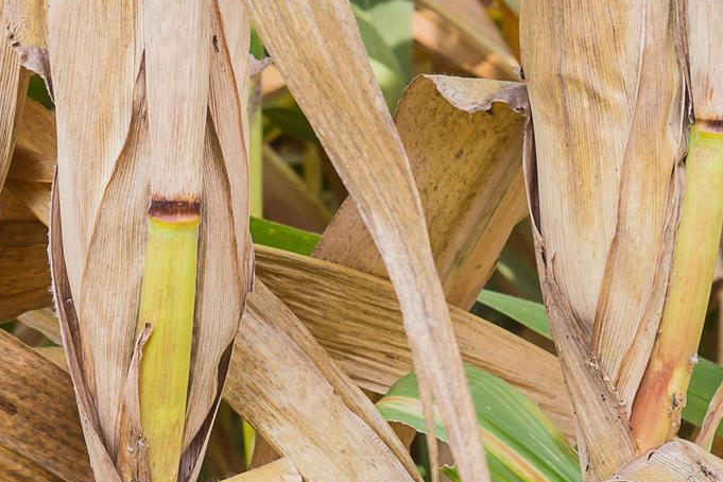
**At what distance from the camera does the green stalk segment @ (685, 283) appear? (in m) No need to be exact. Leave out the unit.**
0.55

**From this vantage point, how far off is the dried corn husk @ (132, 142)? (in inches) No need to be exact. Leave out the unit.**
21

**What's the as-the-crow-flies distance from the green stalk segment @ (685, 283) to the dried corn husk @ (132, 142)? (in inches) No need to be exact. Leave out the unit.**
7

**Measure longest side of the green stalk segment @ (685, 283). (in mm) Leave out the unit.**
97

